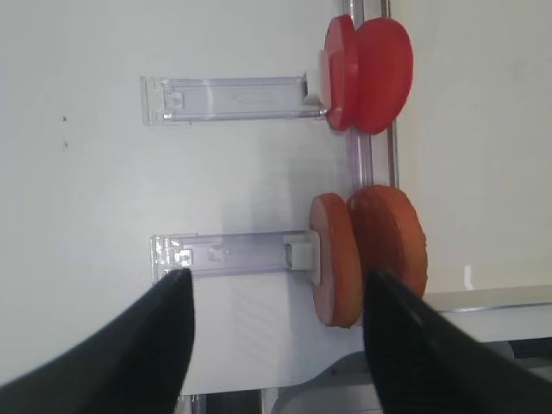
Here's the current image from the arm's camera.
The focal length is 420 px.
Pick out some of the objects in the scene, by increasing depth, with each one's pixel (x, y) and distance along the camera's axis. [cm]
1. orange round disc: [338, 298]; 26.2 cm
2. orange round disc: [390, 236]; 27.8 cm
3. red round disc: [385, 53]; 28.9 cm
4. red round disc: [341, 41]; 29.0 cm

